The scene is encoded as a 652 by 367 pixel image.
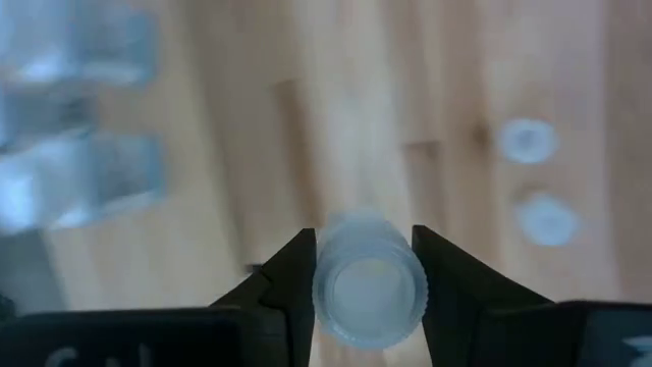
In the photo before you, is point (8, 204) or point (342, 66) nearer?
point (8, 204)

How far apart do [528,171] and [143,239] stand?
474 millimetres

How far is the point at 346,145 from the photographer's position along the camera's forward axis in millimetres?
341

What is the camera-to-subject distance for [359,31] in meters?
0.313

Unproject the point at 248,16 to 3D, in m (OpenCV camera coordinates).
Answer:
(-0.085, -0.178, 0.343)

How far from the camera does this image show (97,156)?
0.206m

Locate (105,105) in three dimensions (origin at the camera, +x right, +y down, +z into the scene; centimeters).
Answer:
(-29.3, -10.7, 42.7)

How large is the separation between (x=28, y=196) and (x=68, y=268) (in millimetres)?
453

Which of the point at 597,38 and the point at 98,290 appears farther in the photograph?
the point at 98,290

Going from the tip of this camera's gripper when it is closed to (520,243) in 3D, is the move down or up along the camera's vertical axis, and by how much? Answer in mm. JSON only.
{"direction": "down", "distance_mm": 34}

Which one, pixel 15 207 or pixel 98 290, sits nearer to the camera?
pixel 15 207

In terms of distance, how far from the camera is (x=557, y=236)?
0.807 feet

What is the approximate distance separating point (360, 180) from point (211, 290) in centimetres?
25.5

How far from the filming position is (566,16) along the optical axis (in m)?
0.263

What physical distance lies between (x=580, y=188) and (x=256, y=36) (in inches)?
13.44

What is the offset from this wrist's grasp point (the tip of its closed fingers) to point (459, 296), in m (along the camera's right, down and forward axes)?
(0.017, 0.004, -0.041)

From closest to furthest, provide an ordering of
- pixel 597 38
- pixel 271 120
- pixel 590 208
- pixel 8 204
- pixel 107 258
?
pixel 8 204 < pixel 597 38 < pixel 590 208 < pixel 271 120 < pixel 107 258

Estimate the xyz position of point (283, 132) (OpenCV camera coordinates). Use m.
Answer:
(-0.050, -0.060, 0.358)

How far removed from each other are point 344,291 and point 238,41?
337mm

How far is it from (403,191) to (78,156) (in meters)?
0.265

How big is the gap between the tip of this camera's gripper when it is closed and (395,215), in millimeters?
239

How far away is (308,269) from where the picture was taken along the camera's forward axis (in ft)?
0.274

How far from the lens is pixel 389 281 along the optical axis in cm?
8.7

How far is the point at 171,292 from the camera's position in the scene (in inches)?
18.13

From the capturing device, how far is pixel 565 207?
29.2cm

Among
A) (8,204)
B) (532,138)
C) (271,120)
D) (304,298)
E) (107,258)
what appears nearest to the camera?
(304,298)

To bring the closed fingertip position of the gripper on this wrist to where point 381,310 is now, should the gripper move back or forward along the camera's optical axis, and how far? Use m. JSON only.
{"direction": "back", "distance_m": 0.021}
